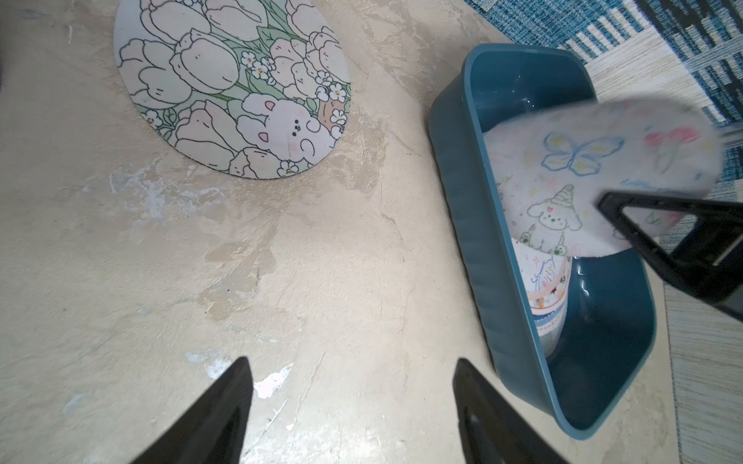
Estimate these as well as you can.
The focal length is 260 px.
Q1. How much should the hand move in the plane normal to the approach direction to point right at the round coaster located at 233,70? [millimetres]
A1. Move 98 millimetres to the left and 98 millimetres up.

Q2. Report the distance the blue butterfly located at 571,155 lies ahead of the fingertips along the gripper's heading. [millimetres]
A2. About 181 millimetres, forward only.

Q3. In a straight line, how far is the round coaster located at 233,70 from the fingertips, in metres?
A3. It's 0.219 metres.

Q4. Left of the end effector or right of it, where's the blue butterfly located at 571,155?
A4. I'm going with right.

